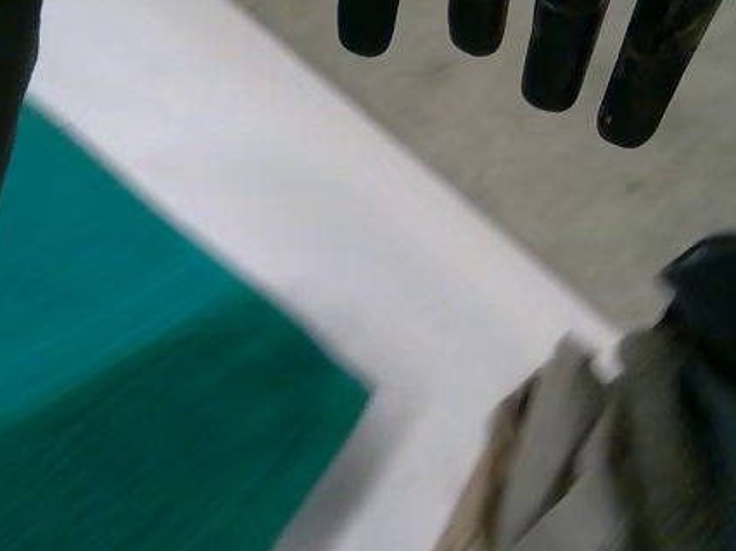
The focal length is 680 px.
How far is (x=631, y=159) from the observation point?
23.36 inches

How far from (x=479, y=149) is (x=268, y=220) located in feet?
0.98

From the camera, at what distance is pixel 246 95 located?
0.53m

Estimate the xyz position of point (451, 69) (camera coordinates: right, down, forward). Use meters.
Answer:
(0.075, -0.185, 0.622)

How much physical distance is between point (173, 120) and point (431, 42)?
296mm

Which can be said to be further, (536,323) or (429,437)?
(536,323)

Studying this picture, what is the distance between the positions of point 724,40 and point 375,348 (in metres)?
0.40

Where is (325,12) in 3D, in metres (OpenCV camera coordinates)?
(-0.040, -0.246, 0.643)

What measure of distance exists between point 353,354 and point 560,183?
0.35 meters

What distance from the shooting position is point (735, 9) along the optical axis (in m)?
0.54

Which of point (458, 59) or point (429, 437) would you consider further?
point (458, 59)

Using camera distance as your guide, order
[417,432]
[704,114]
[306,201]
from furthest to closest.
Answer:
[704,114]
[306,201]
[417,432]

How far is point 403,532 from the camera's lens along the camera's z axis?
26.6cm

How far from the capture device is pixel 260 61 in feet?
2.06

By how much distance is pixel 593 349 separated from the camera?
61.4cm

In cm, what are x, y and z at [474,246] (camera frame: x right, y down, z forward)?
(9.4, -2.6, 61.5)

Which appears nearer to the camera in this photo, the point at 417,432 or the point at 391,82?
the point at 417,432

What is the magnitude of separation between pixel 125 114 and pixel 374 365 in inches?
7.77

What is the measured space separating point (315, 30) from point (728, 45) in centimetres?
35.4

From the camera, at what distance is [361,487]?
0.892 ft

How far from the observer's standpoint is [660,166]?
1.928 ft

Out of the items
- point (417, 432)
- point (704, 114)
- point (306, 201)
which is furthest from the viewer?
point (704, 114)

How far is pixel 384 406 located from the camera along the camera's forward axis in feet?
1.06
